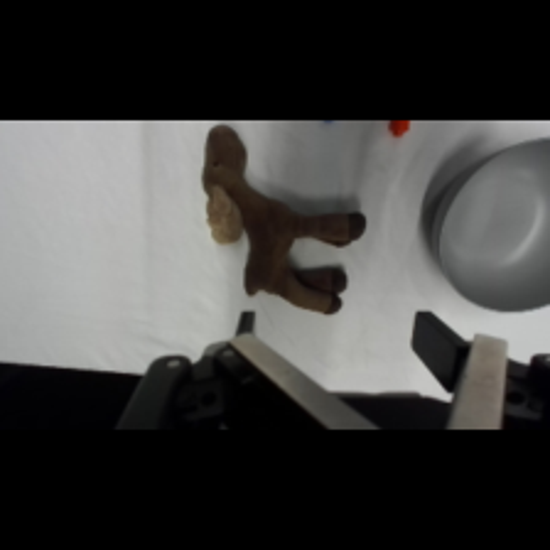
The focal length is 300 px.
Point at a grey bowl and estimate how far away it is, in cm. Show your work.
Pixel: (492, 227)
Edge pixels: (491, 158), (491, 308)
Size in the image = 308 - 158 = 150 px
Physical size ~ 16.4 cm
Distance = focal length * physical size / size in the image = 300 * 16.4 / 150 = 32.8 cm
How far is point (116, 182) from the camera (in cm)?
35.0
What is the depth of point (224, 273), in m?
0.384
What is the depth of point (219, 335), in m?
0.415
